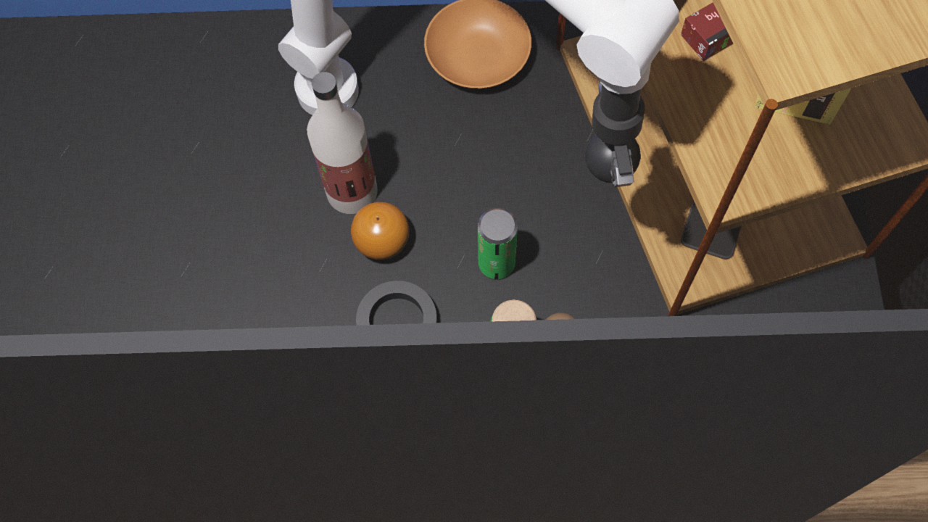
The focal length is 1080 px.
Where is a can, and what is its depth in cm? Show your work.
Position in the image: (496, 243)
Edge pixels: (478, 243), (516, 243)
Size in pixels = 516 - 478 = 38 px
Physical size ≈ 5.1 cm
Depth = focal length × physical size / size in pixels = 1080 × 5.1 / 38 = 144.9 cm
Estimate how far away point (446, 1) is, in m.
2.21
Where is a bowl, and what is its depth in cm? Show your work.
Position in the image: (478, 43)
Edge pixels: (424, 44), (531, 44)
Size in pixels = 531 - 424 = 107 px
Physical size ≈ 16.4 cm
Depth = focal length × physical size / size in pixels = 1080 × 16.4 / 107 = 165.5 cm
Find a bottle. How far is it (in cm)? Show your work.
Position in the image: (341, 148)
Edge pixels: (312, 149), (366, 136)
Size in pixels = √((366 - 312)² + (149 - 136)²) = 56 px
Physical size ≈ 7.3 cm
Depth = focal length × physical size / size in pixels = 1080 × 7.3 / 56 = 140.8 cm
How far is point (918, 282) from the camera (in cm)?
168.9
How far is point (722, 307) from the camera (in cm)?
152.6
